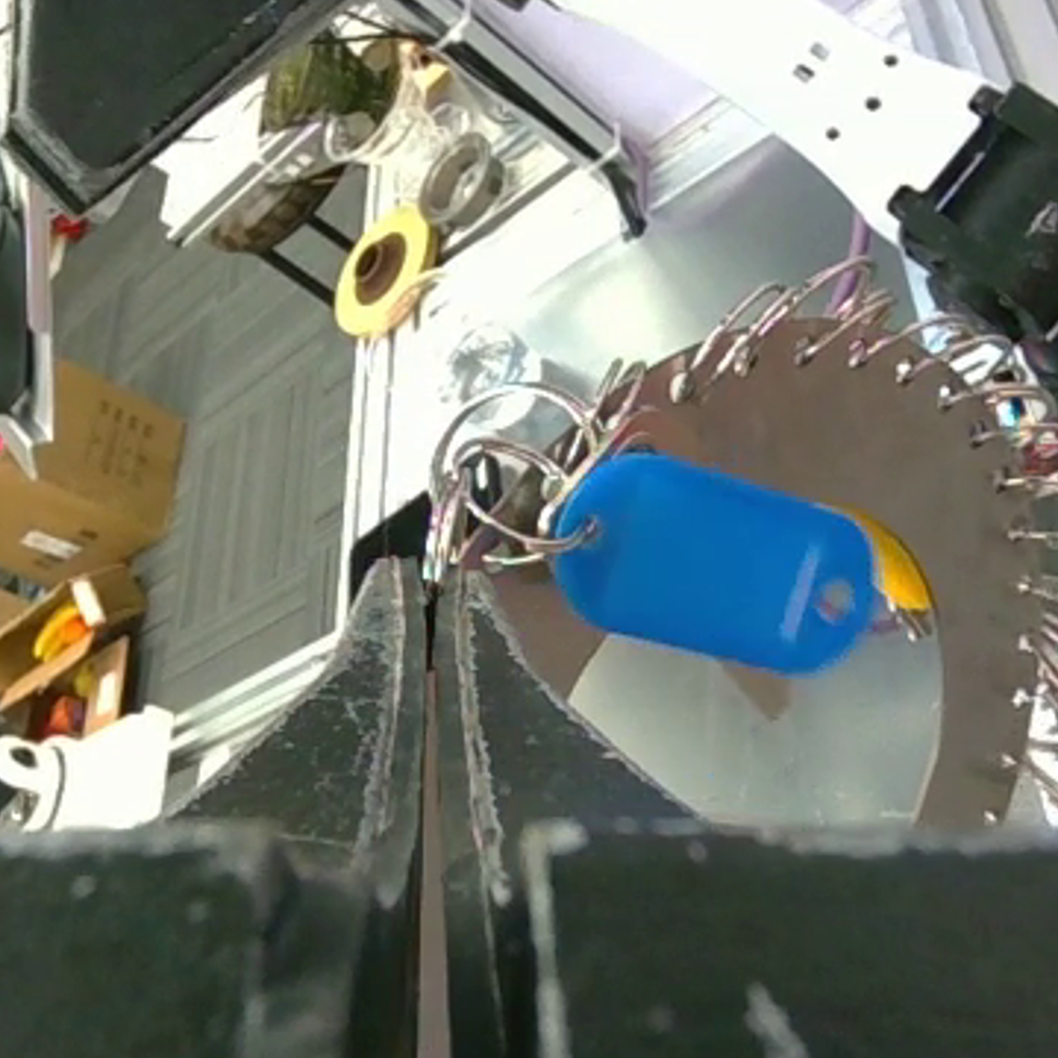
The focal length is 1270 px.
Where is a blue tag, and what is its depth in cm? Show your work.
Pixel: (718, 568)
Opposite edges: (695, 649), (736, 481)
Size in pixels = √((736 − 695)² + (649 − 481)²) = 173 px
Real size ≈ 2.2 cm
Depth = focal length × real size / size in pixels = 1270 × 2.2 / 173 = 16.2 cm
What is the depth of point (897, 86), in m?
0.48
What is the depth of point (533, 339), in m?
0.89
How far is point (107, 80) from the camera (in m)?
0.15
